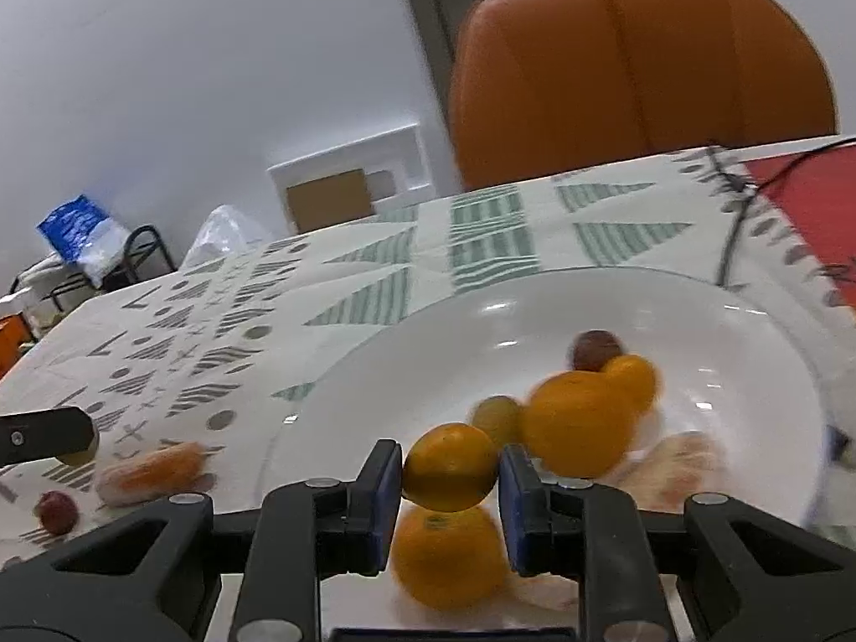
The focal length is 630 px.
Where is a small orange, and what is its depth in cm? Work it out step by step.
Location: (452, 462)
Edge pixels: (450, 423), (450, 512)
Size in the image = 512 − 423 = 89 px
True size ≈ 1.9 cm
Distance = focal length × true size / size in the image = 630 × 1.9 / 89 = 13.4 cm
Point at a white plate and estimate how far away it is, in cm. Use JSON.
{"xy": [736, 382], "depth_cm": 21.8}
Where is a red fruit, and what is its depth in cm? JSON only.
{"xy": [57, 511], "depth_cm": 27.9}
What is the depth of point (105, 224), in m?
1.792
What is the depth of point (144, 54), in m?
1.592
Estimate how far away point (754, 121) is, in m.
0.677
